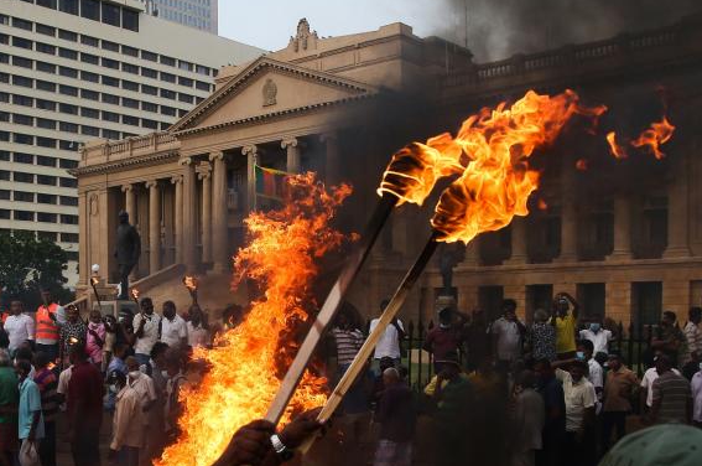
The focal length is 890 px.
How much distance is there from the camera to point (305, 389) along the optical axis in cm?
932

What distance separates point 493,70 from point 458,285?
456 inches

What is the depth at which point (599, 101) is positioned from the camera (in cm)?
1485

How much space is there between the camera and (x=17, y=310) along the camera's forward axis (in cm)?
1556

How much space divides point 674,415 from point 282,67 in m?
38.0

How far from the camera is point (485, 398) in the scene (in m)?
11.1

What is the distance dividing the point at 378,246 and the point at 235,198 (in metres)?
35.3

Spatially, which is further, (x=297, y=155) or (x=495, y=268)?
(x=297, y=155)

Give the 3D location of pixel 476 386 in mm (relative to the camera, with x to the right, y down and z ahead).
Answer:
(1572, 1923, 11234)

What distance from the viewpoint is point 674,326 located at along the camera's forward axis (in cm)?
1359

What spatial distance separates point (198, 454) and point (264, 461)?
4.84m

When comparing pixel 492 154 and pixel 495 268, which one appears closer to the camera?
pixel 492 154

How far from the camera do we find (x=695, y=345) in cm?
1298

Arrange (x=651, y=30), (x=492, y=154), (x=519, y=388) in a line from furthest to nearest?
(x=651, y=30) → (x=519, y=388) → (x=492, y=154)

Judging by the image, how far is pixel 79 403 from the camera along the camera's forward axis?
10072mm

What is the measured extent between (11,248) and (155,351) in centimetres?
5818

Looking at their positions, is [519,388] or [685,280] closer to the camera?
[519,388]

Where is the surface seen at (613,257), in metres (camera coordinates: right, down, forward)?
(8.51, 0.78, 29.02)

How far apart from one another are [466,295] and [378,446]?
15181 millimetres

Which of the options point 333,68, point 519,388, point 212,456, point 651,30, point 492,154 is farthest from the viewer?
point 333,68

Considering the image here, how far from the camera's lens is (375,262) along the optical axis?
17996mm

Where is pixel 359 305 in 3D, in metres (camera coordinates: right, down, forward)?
(0.18, 1.51, 18.60)

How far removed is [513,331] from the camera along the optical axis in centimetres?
1312
